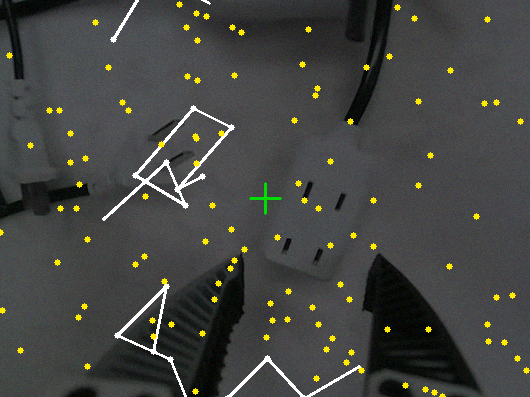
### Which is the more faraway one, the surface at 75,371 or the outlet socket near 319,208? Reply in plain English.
It would be the surface at 75,371.

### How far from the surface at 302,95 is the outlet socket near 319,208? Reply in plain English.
Best guess: 1.6 inches.

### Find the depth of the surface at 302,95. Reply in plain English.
Its depth is about 5.2 inches.

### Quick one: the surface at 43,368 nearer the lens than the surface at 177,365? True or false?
False

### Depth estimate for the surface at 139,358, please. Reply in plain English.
I'd say 3.4 inches.

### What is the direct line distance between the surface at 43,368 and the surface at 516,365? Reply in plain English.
~8.7 inches

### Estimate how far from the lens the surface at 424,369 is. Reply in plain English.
3.3 inches.

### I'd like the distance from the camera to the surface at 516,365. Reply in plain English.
About 6.1 inches.

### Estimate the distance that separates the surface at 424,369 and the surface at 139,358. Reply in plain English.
Somewhere around 2.5 inches.

